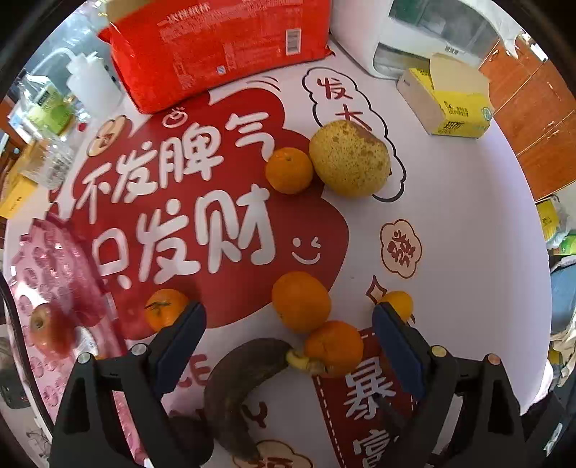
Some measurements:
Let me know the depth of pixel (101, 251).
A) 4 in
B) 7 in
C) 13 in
B) 7 in
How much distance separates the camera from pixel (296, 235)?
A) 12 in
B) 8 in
B) 8 in
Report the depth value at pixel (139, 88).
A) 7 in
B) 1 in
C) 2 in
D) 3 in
A) 7 in
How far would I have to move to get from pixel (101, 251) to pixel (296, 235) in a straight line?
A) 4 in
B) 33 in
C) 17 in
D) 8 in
D) 8 in
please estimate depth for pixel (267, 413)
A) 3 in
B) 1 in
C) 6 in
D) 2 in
C) 6 in
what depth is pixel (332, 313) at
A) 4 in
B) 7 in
B) 7 in
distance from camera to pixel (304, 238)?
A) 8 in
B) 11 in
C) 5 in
A) 8 in
